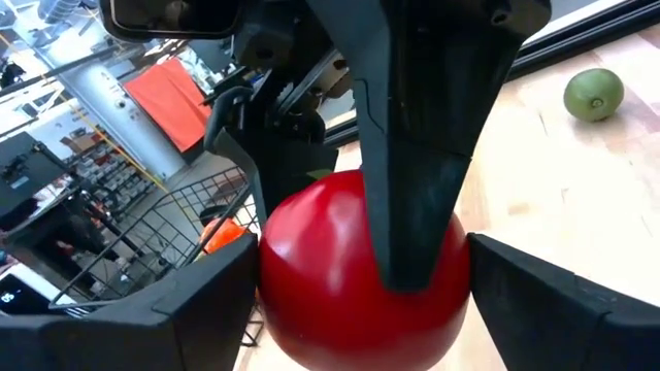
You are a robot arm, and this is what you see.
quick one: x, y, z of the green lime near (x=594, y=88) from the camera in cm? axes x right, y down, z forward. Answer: [25.2, -9.7, 31.8]
